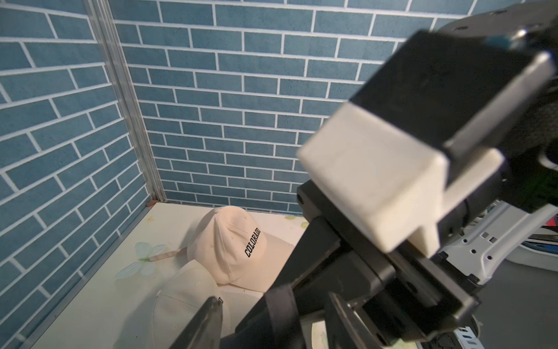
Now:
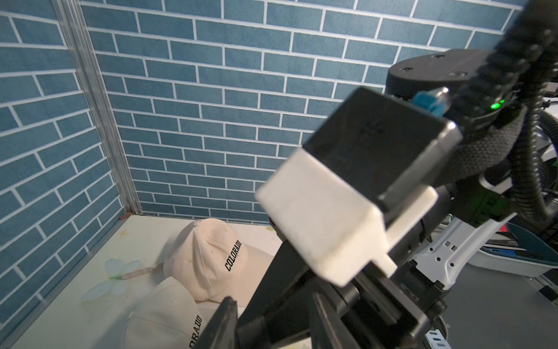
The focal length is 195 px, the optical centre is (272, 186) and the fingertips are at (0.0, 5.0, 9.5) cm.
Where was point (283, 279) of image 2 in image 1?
[312, 255]
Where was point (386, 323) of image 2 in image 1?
[423, 305]
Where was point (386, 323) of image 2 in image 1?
[424, 305]
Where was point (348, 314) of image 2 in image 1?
[380, 294]
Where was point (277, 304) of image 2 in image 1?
[303, 282]
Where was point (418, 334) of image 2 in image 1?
[462, 317]
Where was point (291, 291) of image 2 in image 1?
[319, 269]
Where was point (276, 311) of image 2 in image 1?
[301, 290]
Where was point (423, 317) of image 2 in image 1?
[469, 300]
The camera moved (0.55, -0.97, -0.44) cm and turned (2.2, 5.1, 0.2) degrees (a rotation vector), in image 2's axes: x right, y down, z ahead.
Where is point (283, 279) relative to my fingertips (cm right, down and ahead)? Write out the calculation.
Match in image 1: (312, 255)
Lens distortion: small, but non-square pixels can throw off triangulation
Estimated depth ≈ 10.8 cm
Right of the camera ≈ 0.6 cm
Down from the camera ≈ 4.8 cm
From the fingertips = (right, down, depth) - fingertips = (0.6, 4.8, 10.8) - (0.0, 5.0, 9.5) = (0.6, -0.2, 1.3) cm
Between the fingers? maybe
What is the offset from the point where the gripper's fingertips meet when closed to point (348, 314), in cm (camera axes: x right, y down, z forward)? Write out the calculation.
Match in image 1: (380, 294)
Lens distortion: small, but non-square pixels can throw off triangulation
Estimated depth ≈ 10.4 cm
Right of the camera ≈ 4.1 cm
Down from the camera ≈ 6.3 cm
From the fingertips = (right, down, depth) - fingertips = (4.1, 6.3, 10.4) - (0.0, 5.0, 9.5) = (4.1, 1.3, 0.9) cm
Between the fingers? maybe
